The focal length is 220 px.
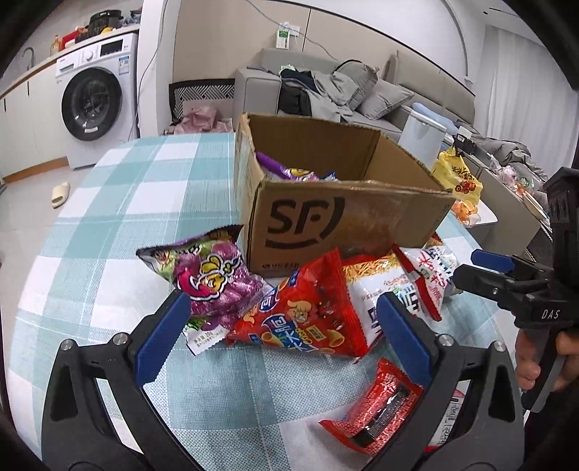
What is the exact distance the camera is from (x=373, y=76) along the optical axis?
4.243 ft

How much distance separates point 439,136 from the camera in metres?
0.549

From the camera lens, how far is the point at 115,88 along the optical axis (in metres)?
0.839

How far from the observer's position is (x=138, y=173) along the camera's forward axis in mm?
315

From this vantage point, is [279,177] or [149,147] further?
[149,147]

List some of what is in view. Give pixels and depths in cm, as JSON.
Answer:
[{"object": "cardboard box", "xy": [325, 224], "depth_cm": 17.2}, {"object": "checked tablecloth", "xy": [108, 217], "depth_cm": 23.0}]

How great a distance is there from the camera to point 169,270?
134 mm

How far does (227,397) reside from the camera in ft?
0.394

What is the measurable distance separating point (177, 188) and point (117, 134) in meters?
1.313

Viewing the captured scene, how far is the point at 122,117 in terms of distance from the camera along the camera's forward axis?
1.002 meters

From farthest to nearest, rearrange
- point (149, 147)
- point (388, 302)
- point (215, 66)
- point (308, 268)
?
point (215, 66)
point (149, 147)
point (308, 268)
point (388, 302)

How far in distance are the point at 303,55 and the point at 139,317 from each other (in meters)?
2.028

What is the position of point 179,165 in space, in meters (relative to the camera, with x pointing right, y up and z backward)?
(-0.180, 0.105, -0.347)

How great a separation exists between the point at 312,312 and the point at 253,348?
6.7cm

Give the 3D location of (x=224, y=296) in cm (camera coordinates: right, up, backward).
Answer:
(-4.3, -5.1, -15.3)

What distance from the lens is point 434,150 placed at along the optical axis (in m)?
0.586

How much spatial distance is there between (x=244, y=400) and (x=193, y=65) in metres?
2.071

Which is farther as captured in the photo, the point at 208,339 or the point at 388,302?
the point at 208,339
